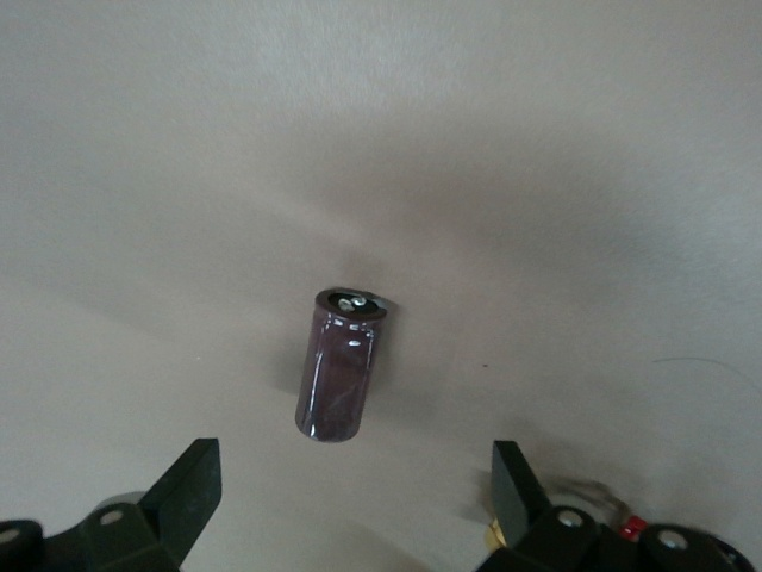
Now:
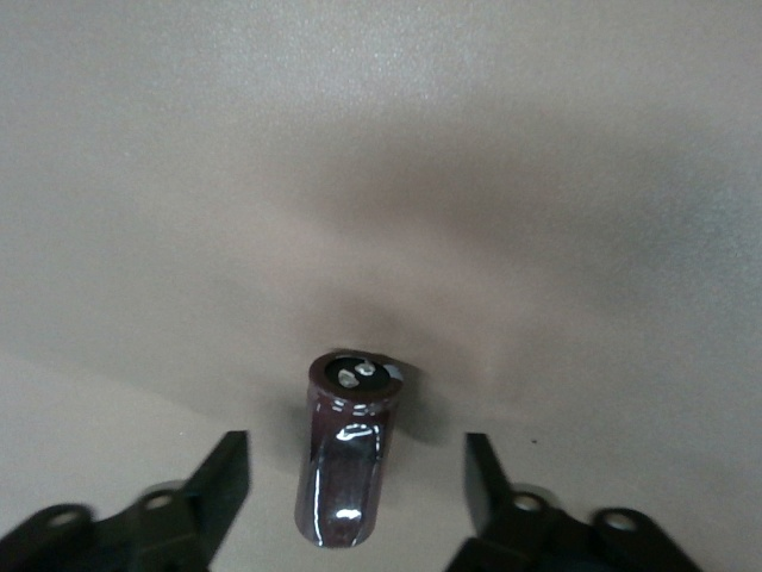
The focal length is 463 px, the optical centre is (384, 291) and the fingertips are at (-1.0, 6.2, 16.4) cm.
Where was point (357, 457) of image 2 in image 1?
[351, 366]
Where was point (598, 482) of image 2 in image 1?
[531, 398]
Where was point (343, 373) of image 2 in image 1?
[342, 301]
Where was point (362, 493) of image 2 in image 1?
[353, 397]
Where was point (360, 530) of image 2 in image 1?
[349, 427]
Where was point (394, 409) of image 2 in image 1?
[380, 331]
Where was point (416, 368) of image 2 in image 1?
[397, 304]
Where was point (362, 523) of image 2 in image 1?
[352, 422]
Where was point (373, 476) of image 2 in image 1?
[363, 383]
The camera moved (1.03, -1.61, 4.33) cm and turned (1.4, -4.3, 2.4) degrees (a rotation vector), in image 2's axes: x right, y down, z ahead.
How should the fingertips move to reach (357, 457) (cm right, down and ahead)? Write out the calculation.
Same point in image 1: (351, 366)
Lens distortion: small
With the camera's turn undone = (351, 366) rotated by (-1.4, 4.3, -2.4) degrees = (389, 378)
Disparity in y = 378 - 457 = -79 px
Pixels from centre = 378 - 291 = 87 px
Depth = (focal length * move down - pixels from centre * move ahead) / disparity = (463 * (-1.61) - 87 * 4.33) / (-79) = (-745.43 - 376.71) / (-79) = -1122.14 / (-79) = 14.2 cm
Right of the camera = (x - centre x) * depth / focal length = (357 - 384) * 14.2 / 463 = -0.8 cm
Down from the camera = (y - centre y) * depth / focal length = (457 - 291) * 14.2 / 463 = 5.1 cm
From the fingertips = (right, down, depth) - fingertips = (-0.8, 5.1, 14.2) - (-1.0, 6.2, 16.4) = (0.2, -1.1, -2.2) cm
Would closing now pinch that exact spot? maybe
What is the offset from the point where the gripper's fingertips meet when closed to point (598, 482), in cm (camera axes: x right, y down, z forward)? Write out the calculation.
Same point in image 1: (531, 398)
Lens distortion: small
With the camera's turn undone = (531, 398) rotated by (-1.4, 4.3, -2.4) degrees = (576, 406)
Disparity in y = 406 - 482 = -76 px
Pixels from centre = 406 - 291 = 115 px
Depth = (focal length * move down - pixels from centre * move ahead) / disparity = (463 * (-1.61) - 115 * 4.33) / (-76) = (-745.43 - 497.95) / (-76) = -1243.38 / (-76) = 16.4 cm
Right of the camera = (x - centre x) * depth / focal length = (598 - 384) * 16.4 / 463 = 7.6 cm
Down from the camera = (y - centre y) * depth / focal length = (482 - 291) * 16.4 / 463 = 6.8 cm
From the fingertips = (right, down, depth) - fingertips = (7.6, 6.8, 16.4) - (-1.0, 6.2, 16.4) = (8.6, 0.6, 0.0) cm
Would closing now pinch that exact spot? no
